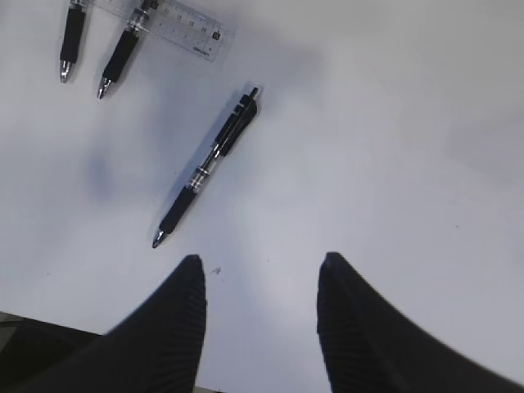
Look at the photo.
(1) Treating the picture as a map oriented with north at the top, which is further south: the pen seen at [246, 110] or the ruler seen at [175, 22]?
Solution: The pen
(2) If I pad the canvas so the ruler seen at [175, 22] ends up centred, which side needs the extra padding, right or left?
Solution: Left
(3) The ruler seen at [175, 22] would vanish from the frame earliest under a pan in which direction, right or left?
Solution: Right
